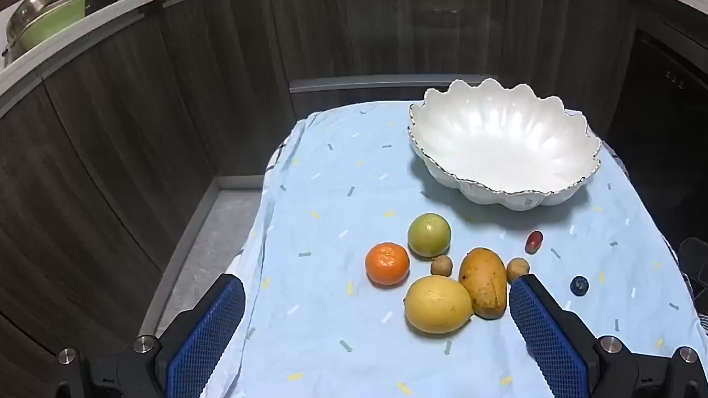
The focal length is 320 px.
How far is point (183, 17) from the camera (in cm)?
70.2
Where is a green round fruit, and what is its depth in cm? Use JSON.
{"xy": [429, 235], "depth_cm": 33.0}
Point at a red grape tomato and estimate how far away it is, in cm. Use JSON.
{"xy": [534, 241], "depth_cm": 33.6}
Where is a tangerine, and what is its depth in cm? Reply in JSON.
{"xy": [387, 264], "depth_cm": 31.0}
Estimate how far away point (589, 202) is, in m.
0.38
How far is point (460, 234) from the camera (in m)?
0.37
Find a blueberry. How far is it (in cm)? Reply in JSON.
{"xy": [580, 285], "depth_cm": 28.3}
